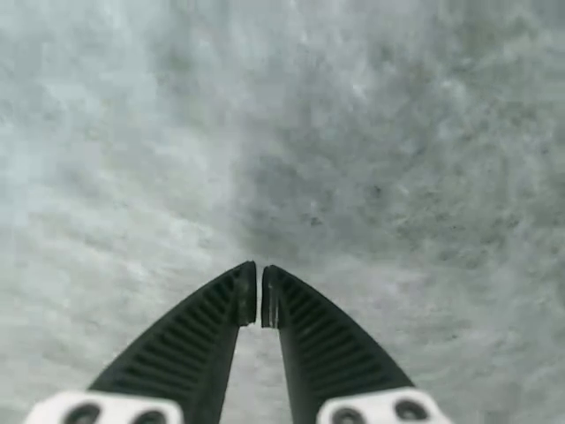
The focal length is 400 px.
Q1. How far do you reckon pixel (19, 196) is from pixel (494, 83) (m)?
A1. Looks like 0.136m.

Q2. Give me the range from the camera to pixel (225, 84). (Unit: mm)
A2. Depth: 104mm.

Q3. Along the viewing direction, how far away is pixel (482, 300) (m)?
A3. Approximately 0.130m.

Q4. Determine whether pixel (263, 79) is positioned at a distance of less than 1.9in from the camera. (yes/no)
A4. no

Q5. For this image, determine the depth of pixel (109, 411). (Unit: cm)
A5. 7.0cm.

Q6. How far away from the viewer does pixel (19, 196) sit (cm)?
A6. 11.8cm or so.

